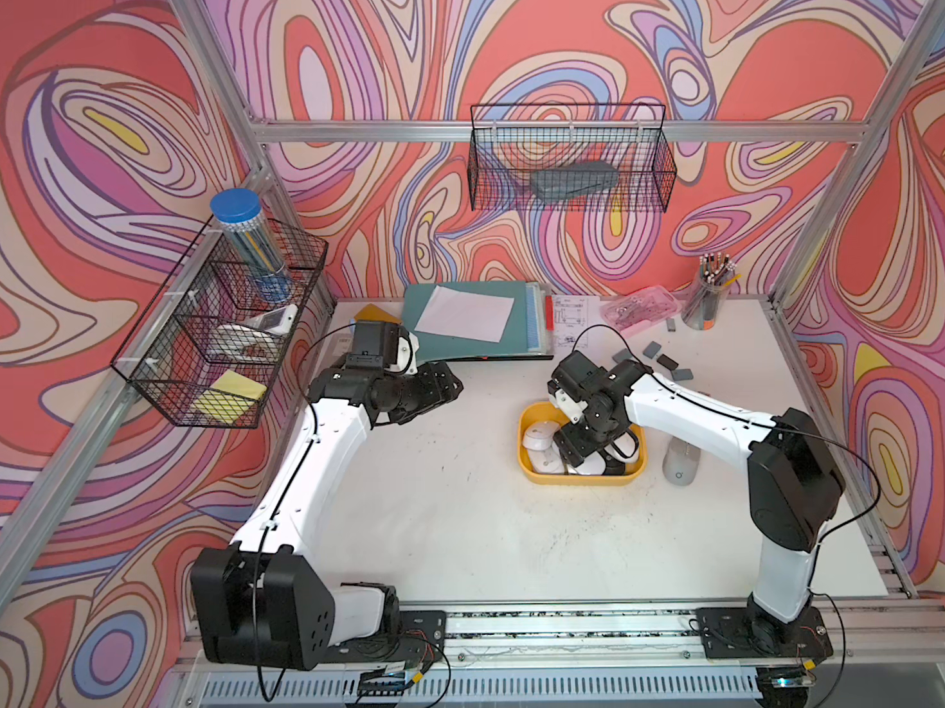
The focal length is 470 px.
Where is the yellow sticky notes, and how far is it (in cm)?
(232, 395), 64.1 cm
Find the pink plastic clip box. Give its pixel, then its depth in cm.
(634, 311), 119.5 cm
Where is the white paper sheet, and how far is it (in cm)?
(454, 313), 116.6 cm
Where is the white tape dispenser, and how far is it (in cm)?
(256, 337), 71.8 cm
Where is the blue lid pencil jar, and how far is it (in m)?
(246, 227), 0.724 m
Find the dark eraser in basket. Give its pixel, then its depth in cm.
(551, 184), 90.4 cm
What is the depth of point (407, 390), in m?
0.686
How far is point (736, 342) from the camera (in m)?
1.148
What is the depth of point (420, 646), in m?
0.734
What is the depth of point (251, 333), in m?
0.709
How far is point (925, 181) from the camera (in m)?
0.798
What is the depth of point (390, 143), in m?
0.951
